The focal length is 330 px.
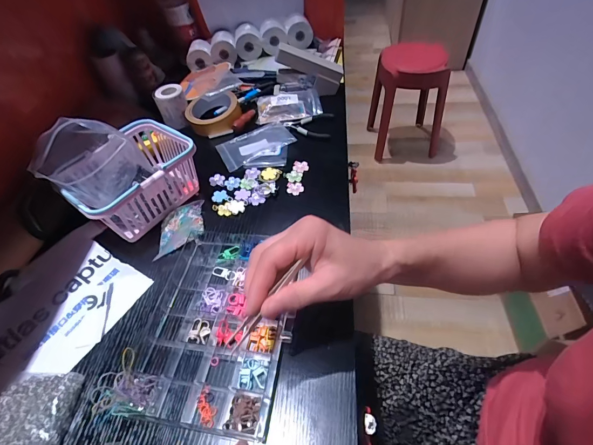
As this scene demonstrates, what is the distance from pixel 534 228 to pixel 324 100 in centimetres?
39.8

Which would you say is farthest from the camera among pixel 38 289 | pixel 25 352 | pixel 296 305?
pixel 38 289

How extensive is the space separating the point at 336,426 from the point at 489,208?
1293 millimetres

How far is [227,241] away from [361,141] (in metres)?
1.294

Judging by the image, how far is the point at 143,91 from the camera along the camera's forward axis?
644mm

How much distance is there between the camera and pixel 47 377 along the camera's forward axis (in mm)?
327

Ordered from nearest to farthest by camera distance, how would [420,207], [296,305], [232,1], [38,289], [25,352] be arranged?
[296,305] < [25,352] < [38,289] < [232,1] < [420,207]

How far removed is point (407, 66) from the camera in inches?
46.29

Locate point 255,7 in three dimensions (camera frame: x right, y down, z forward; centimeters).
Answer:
(-8.8, -46.0, 69.6)

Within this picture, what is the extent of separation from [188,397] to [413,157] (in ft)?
4.696

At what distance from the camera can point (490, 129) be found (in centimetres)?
152.0

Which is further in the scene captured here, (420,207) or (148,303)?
(420,207)

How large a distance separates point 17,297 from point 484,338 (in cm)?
108.4

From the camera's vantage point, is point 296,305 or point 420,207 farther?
point 420,207

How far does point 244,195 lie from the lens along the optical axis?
47.5 cm

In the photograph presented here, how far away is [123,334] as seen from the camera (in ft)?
1.187

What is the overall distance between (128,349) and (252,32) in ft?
2.053

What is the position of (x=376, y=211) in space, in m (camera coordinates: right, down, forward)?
(0.346, -0.048, 1.408)

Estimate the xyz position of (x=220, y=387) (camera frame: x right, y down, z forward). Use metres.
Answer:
(-0.073, 0.159, 0.313)

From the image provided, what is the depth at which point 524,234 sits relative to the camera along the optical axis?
0.360 meters

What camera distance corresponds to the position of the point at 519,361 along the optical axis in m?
0.488

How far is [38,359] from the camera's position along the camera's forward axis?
345 mm

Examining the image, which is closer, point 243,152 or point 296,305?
point 296,305
